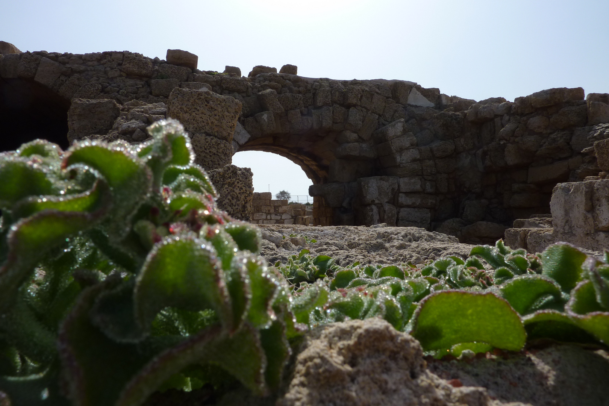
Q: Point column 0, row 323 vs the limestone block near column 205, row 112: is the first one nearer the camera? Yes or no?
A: yes
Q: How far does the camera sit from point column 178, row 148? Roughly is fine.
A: 4 ft
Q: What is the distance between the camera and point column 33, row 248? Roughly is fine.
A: 4 ft
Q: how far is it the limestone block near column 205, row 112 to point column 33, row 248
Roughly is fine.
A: 9 ft
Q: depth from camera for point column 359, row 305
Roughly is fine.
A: 5 ft
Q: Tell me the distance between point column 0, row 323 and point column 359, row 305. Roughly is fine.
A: 3 ft
